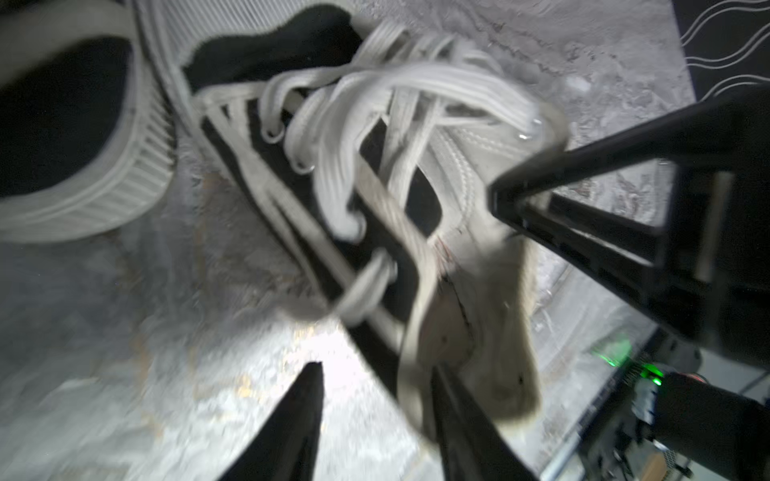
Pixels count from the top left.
| gripper approach offset of the shoe near (466, 175) | 57mm |
| the shoe near (466, 175) offset left or right of the gripper | right by 40mm |
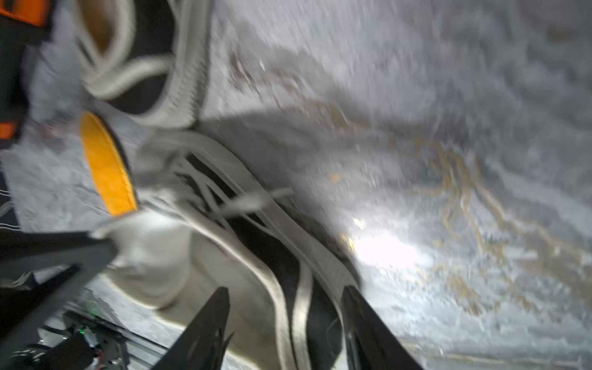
| gripper approach offset of the orange insole near (105, 167) | 189mm |
| the orange insole near (105, 167) offset left or right of the gripper | left by 243mm |
